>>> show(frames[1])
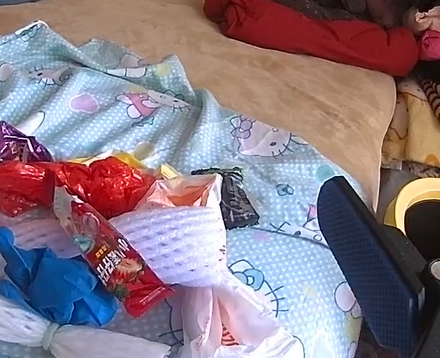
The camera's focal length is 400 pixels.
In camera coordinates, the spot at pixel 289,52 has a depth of 0.857 m.
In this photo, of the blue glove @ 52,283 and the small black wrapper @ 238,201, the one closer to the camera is the blue glove.
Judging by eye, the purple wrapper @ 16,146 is 0.322 m from the camera.
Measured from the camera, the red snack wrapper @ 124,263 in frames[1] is 0.217 m away.
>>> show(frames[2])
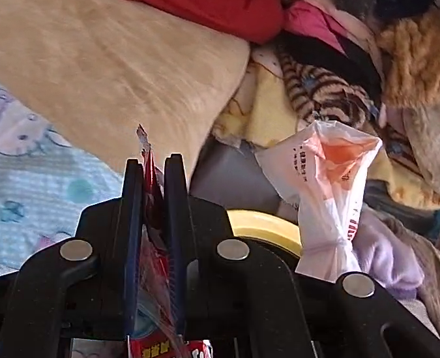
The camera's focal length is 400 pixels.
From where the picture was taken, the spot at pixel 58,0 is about 0.564 m away.
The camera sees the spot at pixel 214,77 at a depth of 0.667 m.
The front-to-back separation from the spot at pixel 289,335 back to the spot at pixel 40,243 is 0.222 m.
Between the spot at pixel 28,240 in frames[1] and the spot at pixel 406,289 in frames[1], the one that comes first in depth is the spot at pixel 406,289 in frames[1].
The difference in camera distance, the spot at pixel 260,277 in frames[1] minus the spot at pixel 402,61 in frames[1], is -0.577 m.
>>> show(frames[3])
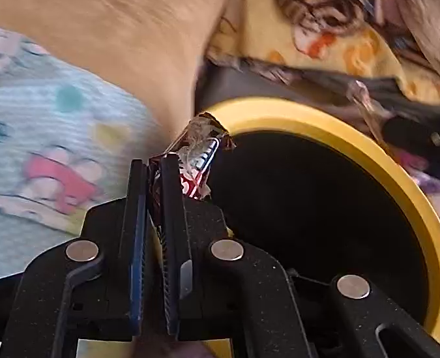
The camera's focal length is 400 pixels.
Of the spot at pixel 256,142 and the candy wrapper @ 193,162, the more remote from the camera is the spot at pixel 256,142.
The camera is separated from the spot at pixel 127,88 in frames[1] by 0.503 m.
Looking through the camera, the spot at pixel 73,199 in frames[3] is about 0.243 m away.
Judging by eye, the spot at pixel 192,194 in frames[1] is 0.308 m from the camera.
